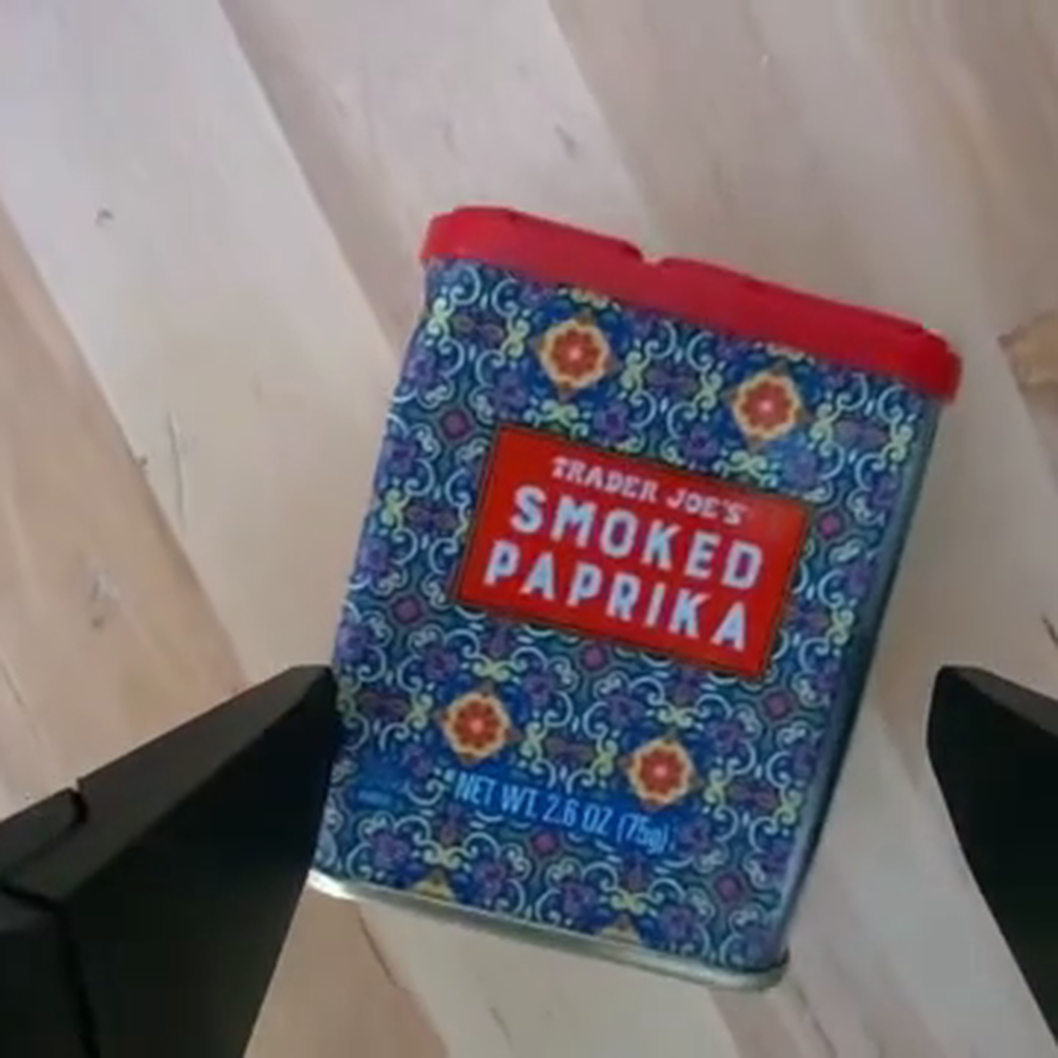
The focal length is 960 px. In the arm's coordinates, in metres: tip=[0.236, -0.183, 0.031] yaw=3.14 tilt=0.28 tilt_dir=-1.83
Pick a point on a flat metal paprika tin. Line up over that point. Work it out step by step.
Flat metal paprika tin: at (636, 589)
Going straight down, the gripper lands at: (642, 704)
Error right in the picture ≈ 0.000 m
Error up in the picture ≈ 0.014 m
Picture right, in the arm's axes = (cos(yaw), sin(yaw)) = (cos(3.14), sin(3.14)) = (-1.000, 0.002)
Picture up, in the arm's axes = (-sin(yaw), cos(yaw)) = (-0.002, -1.000)
Move = error right × picture right + error up × picture up = 0.000 × (-1.000, 0.002) + 0.014 × (-0.002, -1.000) = (0.000, -0.014) m
Goal = tip + move = (0.236, -0.183) + (0.000, -0.014) = (0.236, -0.197) m
Length of the move = √(0.000² + (-0.014)²) = 0.014 m
Lined up before the move (within 0.02 m)? 0.014 < 0.02, so yes
